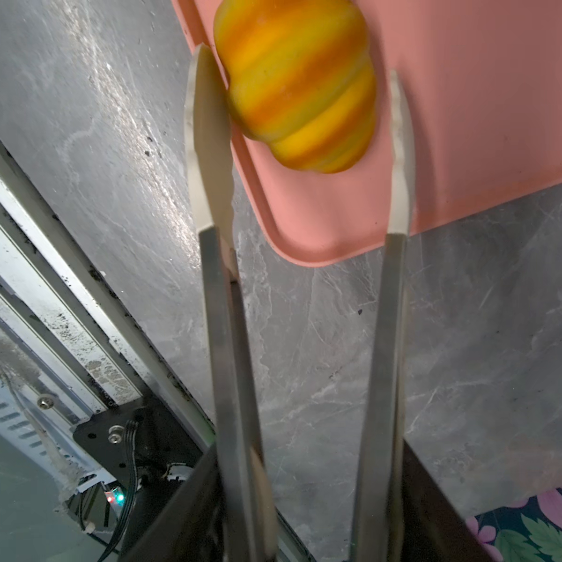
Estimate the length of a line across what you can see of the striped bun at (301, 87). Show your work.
Real size: about 6.3 cm
Edge pixels: (228, 87), (375, 87)
Size in pixels = 375 - 228 = 147 px
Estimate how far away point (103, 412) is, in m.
0.25
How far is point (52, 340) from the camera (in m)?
0.22
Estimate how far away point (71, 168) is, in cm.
17.2
